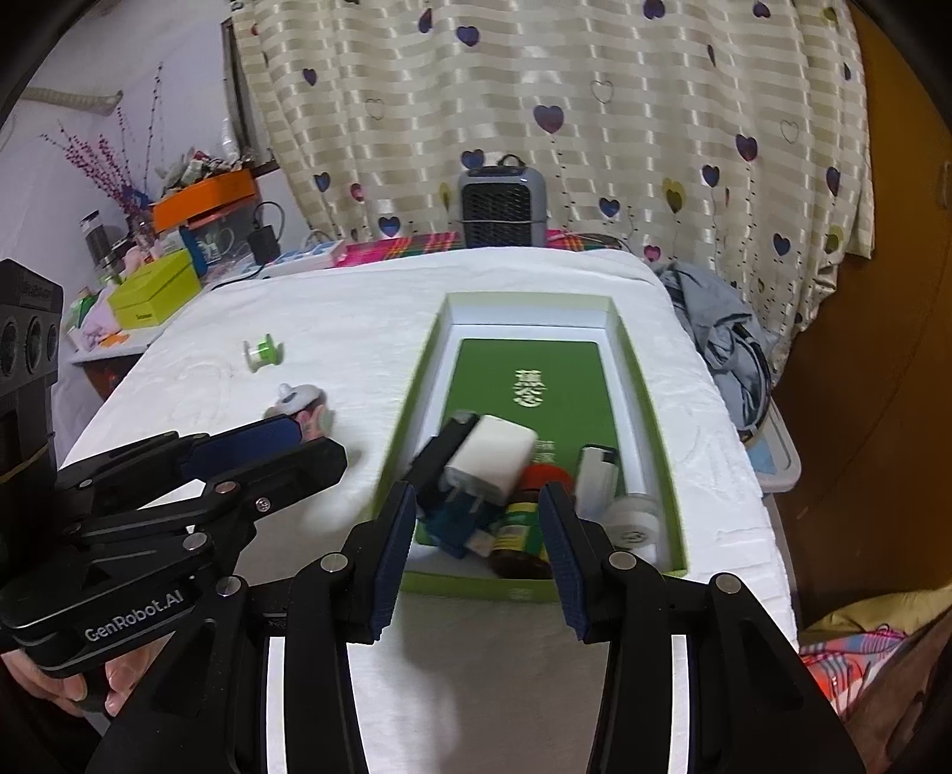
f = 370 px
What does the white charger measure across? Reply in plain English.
My estimate is 3.4 cm.
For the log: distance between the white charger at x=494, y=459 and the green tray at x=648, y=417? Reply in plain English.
My estimate is 9.8 cm.
